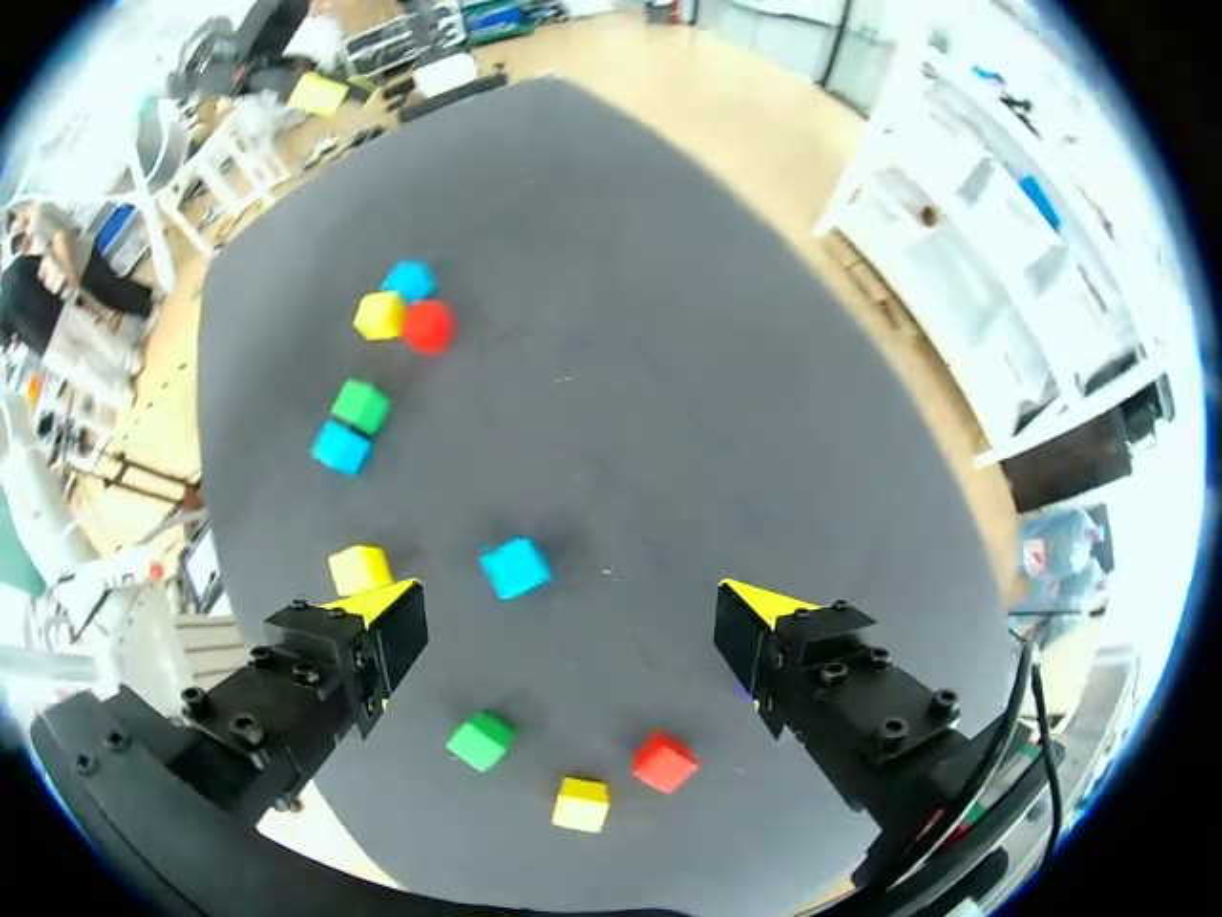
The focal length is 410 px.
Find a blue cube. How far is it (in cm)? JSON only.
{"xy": [514, 566], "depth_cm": 24.3}
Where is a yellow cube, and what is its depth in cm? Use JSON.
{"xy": [358, 568], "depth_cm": 24.3}
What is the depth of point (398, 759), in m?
0.225
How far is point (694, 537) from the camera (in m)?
0.274
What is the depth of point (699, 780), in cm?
21.9
